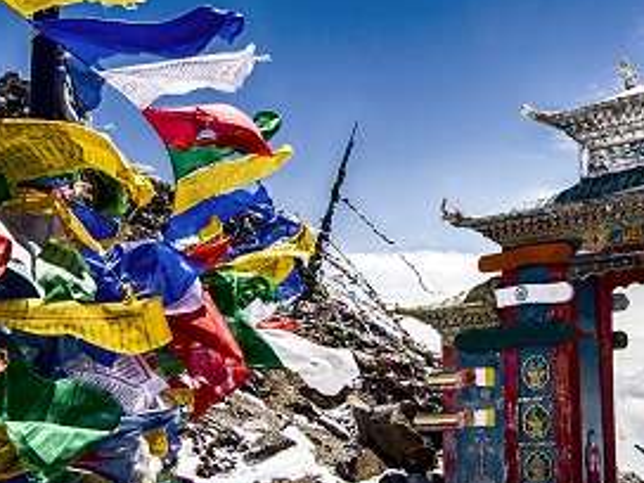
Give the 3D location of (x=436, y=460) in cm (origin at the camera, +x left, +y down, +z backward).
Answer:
(-226, 432, -1875)

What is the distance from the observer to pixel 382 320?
109 ft

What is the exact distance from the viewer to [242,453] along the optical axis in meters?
18.9

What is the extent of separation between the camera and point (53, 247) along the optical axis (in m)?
2.63

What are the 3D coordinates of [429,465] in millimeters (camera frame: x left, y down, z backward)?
(-2082, 4330, -18427)

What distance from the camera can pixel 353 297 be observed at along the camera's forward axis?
3330cm

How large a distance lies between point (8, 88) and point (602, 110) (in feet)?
72.3

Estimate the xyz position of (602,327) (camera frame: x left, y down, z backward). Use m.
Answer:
(-4.66, 1.43, -15.61)

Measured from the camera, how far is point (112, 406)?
2402mm

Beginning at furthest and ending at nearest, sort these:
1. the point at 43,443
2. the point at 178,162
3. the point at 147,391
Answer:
the point at 178,162, the point at 147,391, the point at 43,443

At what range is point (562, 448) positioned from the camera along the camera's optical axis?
49.2ft

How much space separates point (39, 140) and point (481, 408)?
47.1ft

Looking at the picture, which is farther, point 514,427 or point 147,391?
point 514,427

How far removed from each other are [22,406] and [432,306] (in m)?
14.8

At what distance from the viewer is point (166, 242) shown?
125 inches

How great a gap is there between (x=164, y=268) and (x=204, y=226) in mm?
612

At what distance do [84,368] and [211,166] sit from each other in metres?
0.94

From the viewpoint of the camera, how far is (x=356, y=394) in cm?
2534

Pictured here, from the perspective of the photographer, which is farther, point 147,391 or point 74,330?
point 147,391

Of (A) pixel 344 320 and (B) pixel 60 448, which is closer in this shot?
(B) pixel 60 448

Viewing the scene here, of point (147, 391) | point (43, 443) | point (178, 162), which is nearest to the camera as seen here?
point (43, 443)

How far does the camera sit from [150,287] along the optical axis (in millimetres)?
2872

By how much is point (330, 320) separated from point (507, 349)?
15237 mm
